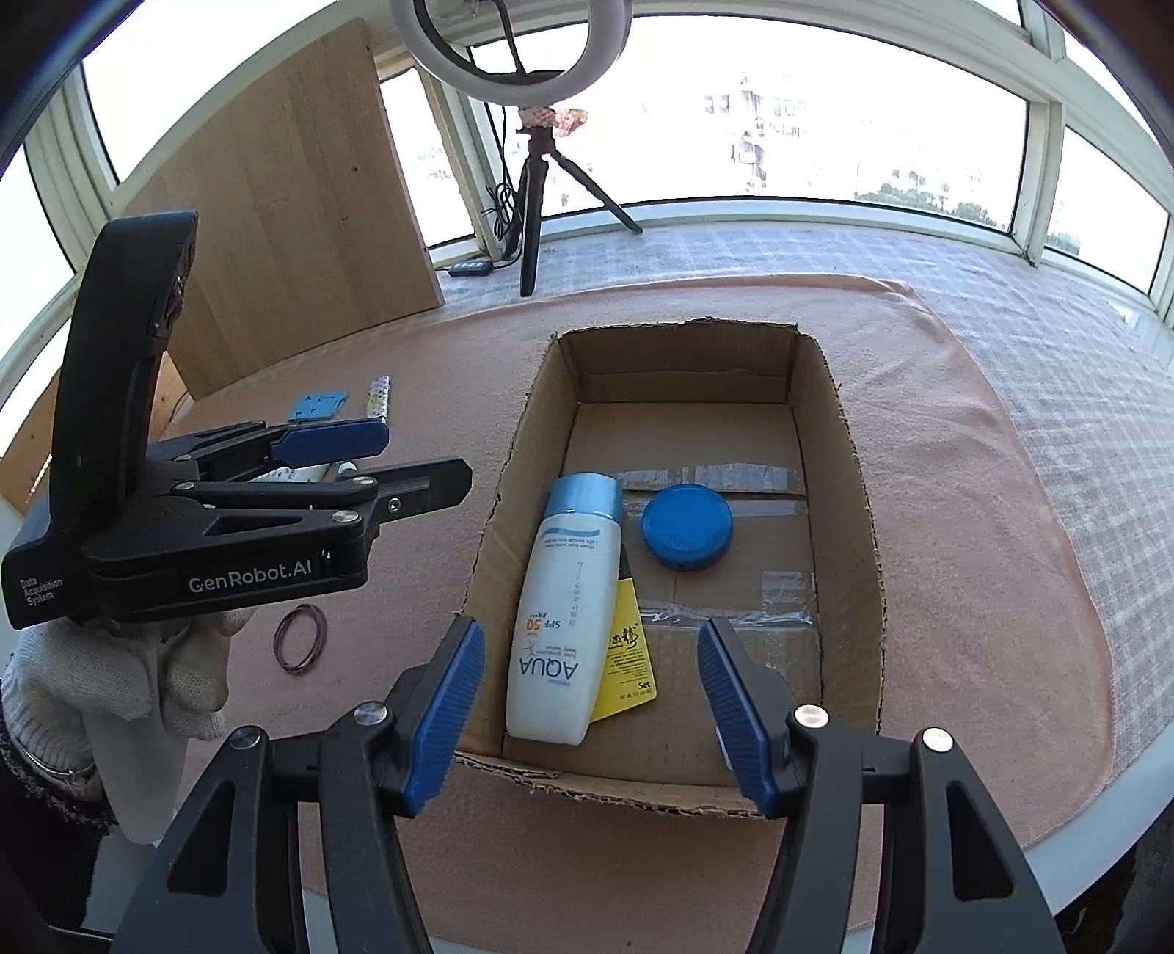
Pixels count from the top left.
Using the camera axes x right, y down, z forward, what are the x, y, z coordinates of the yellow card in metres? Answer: (0.017, 0.083, 0.204)
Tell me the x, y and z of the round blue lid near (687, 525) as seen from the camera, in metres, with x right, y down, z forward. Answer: (0.053, 0.008, 0.239)
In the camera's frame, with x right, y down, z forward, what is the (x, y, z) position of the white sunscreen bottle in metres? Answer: (-0.009, 0.038, 0.211)
